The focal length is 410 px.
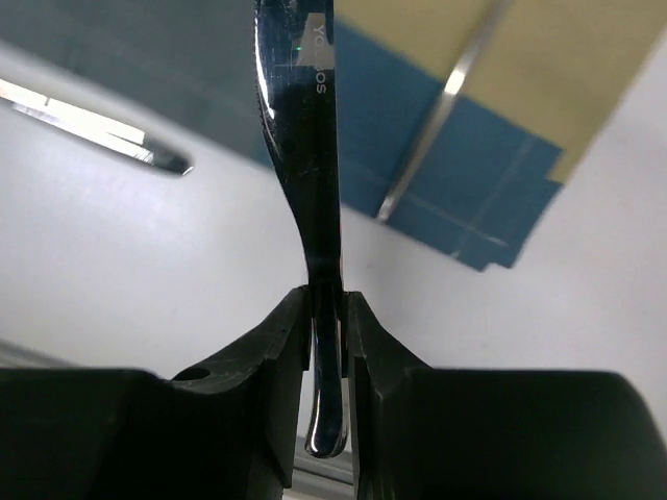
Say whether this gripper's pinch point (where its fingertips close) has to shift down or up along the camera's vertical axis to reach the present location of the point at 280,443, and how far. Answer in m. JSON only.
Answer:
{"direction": "down", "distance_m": 0.020}

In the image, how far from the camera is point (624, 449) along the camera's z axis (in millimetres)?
30

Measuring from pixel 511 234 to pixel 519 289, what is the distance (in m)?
0.040

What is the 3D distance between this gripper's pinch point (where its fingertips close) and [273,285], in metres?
0.093

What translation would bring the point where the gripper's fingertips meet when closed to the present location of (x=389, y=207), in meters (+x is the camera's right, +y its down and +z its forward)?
(0.031, -0.040, 0.073)

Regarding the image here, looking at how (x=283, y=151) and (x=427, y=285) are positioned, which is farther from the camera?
(x=427, y=285)

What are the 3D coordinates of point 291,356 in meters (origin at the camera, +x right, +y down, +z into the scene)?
(-0.012, 0.026, 0.096)

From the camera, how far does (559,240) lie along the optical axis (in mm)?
243

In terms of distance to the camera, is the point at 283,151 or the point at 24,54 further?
the point at 24,54

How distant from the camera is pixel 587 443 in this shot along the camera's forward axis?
0.030m

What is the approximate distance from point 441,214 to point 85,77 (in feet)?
0.609

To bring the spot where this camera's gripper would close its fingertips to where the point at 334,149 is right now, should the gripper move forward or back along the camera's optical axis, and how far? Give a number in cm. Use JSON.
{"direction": "back", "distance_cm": 3.5}

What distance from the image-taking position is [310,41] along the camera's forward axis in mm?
102

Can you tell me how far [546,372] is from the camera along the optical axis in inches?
1.33

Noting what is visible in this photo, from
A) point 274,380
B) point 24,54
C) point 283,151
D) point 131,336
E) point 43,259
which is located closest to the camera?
point 274,380

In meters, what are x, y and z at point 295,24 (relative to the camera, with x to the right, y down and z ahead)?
(-0.012, -0.055, 0.101)

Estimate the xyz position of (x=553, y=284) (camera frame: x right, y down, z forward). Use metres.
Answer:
(0.132, 0.024, 0.255)

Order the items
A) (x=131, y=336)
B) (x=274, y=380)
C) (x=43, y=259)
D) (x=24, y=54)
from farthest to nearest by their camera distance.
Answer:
(x=131, y=336), (x=43, y=259), (x=24, y=54), (x=274, y=380)

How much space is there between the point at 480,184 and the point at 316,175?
13.4cm

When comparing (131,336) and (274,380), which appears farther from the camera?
(131,336)

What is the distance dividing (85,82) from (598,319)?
0.324 meters

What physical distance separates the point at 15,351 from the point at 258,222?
165 mm

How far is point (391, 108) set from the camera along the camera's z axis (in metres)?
0.202

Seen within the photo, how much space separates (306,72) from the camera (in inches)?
4.13

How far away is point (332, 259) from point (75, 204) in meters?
0.155

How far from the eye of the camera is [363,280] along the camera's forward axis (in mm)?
240

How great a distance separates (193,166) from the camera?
204mm
